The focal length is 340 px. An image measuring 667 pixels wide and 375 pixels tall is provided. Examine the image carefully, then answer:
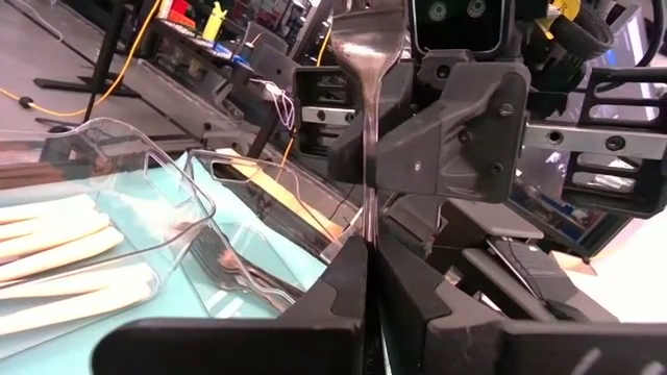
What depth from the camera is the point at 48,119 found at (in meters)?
1.914

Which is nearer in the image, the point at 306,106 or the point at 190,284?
the point at 306,106

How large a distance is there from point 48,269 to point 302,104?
0.265 meters

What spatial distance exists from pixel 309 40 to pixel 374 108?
10.583 ft

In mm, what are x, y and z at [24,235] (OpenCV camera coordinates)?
(-277, 40, 296)

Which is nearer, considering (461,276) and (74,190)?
(74,190)

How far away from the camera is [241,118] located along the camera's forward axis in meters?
2.636

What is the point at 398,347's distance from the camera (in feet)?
0.247

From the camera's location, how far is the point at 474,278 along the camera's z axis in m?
0.811

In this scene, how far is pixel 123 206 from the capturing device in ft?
1.293

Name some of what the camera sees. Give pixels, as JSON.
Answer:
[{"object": "dark grey fork", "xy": [367, 124]}]

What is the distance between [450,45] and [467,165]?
70 millimetres

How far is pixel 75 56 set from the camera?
280.4 cm

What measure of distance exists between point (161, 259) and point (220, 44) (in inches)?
82.82

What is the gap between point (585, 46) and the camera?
16.2 cm

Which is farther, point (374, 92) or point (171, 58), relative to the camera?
point (171, 58)

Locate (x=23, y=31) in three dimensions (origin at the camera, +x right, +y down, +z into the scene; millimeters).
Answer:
(-2511, -1276, 2684)

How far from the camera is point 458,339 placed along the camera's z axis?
0.047 meters
